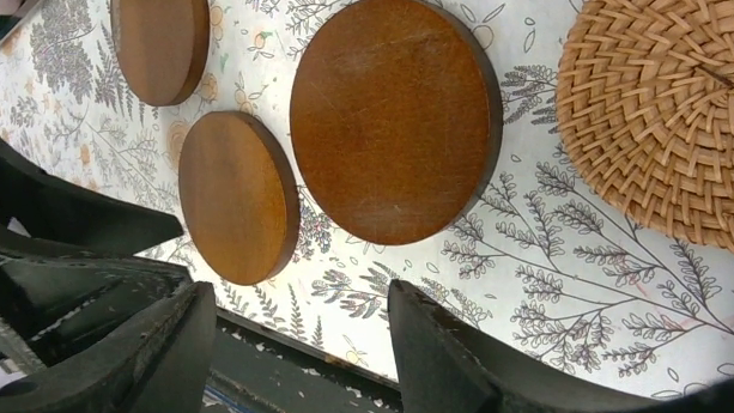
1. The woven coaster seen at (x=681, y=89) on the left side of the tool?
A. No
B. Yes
A. No
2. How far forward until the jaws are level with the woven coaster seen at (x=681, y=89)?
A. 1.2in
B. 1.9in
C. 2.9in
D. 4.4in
B. 1.9in
